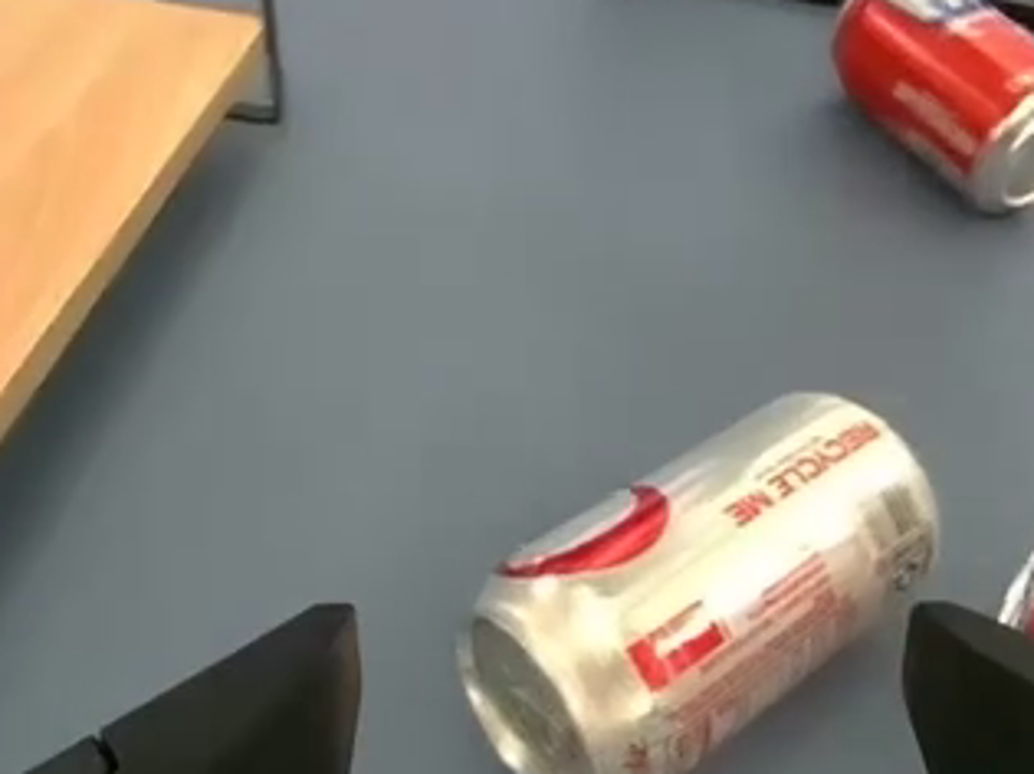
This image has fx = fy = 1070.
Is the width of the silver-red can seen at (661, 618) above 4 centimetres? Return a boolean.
true

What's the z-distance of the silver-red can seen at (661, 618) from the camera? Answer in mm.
232 millimetres from the camera.

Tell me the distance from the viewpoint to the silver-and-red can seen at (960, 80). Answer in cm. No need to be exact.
About 44 centimetres from the camera.

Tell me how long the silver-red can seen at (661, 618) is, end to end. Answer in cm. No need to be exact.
Roughly 13 centimetres.

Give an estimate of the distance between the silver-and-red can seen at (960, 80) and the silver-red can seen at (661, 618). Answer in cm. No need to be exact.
Around 32 centimetres.

